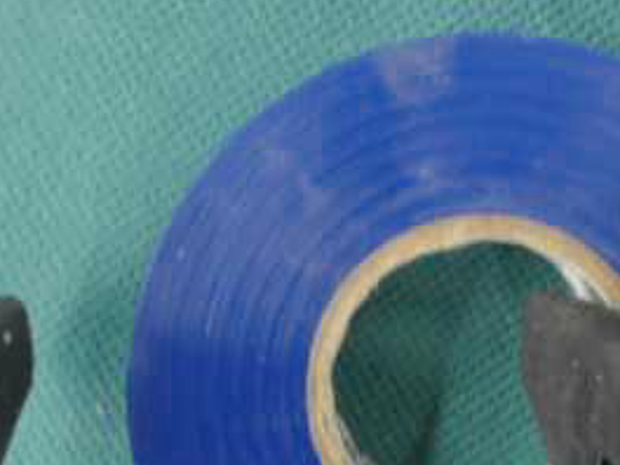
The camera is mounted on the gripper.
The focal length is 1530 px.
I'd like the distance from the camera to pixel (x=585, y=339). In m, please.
about 0.136 metres

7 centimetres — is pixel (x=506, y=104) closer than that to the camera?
no

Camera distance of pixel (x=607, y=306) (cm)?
about 15.4 centimetres

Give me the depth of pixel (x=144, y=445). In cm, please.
about 15.5 centimetres

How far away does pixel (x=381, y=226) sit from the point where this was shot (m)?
about 0.154 metres

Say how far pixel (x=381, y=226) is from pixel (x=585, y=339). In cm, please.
about 2.7 centimetres

